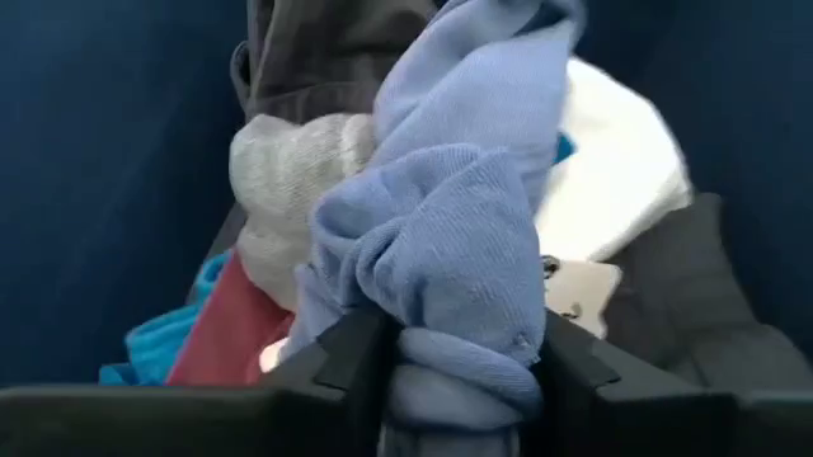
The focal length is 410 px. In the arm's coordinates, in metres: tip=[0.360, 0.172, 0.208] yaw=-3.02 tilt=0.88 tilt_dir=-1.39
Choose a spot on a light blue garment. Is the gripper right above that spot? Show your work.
Light blue garment: pixel (447, 274)
Spot straight below the gripper: (447, 304)
Offset right in the image ≈ 0.000 m
Offset up in the image ≈ -0.010 m, ignoring height (the point only appears above the landing spot because of the viewpoint)
Image right, in the arm's axes = (cos(yaw), sin(yaw)) = (cos(-3.02), sin(-3.02)) = (-0.993, -0.121)
Image up, in the arm's axes = (-sin(yaw), cos(yaw)) = (0.121, -0.993)
Move = offset right × image right + offset up × image up = 0.000 × (-0.993, -0.121) + (-0.010) × (0.121, -0.993) = (-0.001, 0.010) m
Target = tip + move = (0.360, 0.172) + (-0.001, 0.010) = (0.359, 0.182) m
Distance to move = √((-0.001)² + 0.010²) = 0.010 m
Lined up (within 0.02 m)? 0.010 < 0.02, so yes
